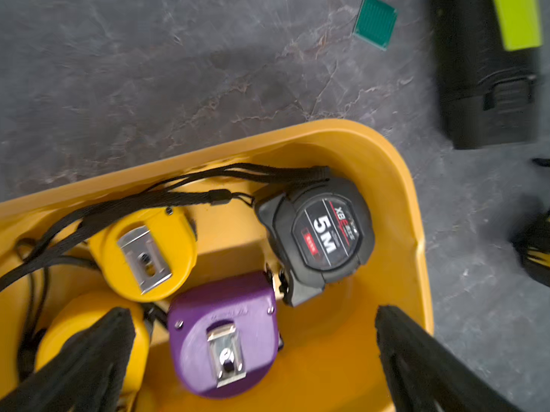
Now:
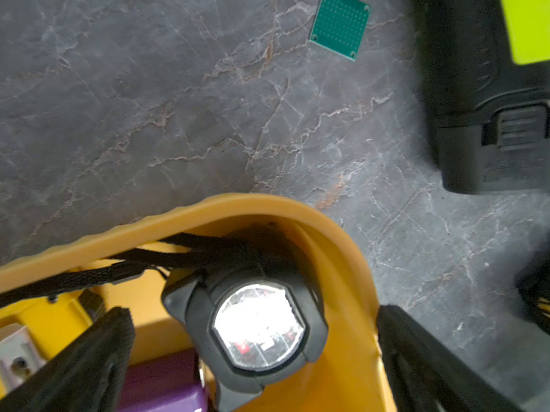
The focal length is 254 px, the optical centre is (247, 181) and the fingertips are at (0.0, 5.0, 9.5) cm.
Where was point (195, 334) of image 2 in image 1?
[281, 234]
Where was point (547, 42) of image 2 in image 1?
[528, 35]
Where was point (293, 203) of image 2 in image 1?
[363, 127]
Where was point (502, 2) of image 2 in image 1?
[496, 7]
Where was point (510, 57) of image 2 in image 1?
[502, 45]
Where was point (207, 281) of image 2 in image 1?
[290, 196]
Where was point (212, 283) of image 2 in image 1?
[294, 196]
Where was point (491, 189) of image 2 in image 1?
[491, 143]
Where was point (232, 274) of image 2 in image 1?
[309, 190]
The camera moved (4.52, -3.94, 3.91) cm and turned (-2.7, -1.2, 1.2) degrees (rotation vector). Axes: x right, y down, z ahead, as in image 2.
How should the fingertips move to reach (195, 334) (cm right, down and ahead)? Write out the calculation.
Same point in image 1: (281, 234)
Lens distortion: small
With the camera's turn undone = (281, 234) rotated by (2.7, 1.2, -1.2) degrees = (287, 221)
Disparity in y = 221 - 334 = -113 px
Pixels from centre = 221 - 181 = 40 px
Depth = (focal length × move down - pixels from centre × move ahead) / disparity = (254 × (-3.94) - 40 × 3.91) / (-113) = (-1000.76 - 156.4) / (-113) = -1157.16 / (-113) = 10.2 cm
Right of the camera ≈ -2.1 cm
Down from the camera ≈ 5.7 cm
From the fingertips = (right, down, depth) - fingertips = (-2.1, 5.7, 10.2) - (0.0, 5.0, 9.5) = (-2.1, 0.7, 0.7) cm
Would the fingertips close on that exact spot? maybe
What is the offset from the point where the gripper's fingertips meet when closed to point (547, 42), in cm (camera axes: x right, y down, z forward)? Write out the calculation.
Same point in image 1: (528, 35)
Lens distortion: small, but non-square pixels can throw off triangulation
Depth ≈ 11.2 cm
Right of the camera ≈ 13.3 cm
Down from the camera ≈ -5.8 cm
From the fingertips = (right, down, depth) - fingertips = (13.3, -5.8, 11.2) - (0.0, 5.0, 9.5) = (13.3, -10.8, 1.7) cm
Would the fingertips close on that exact spot? no
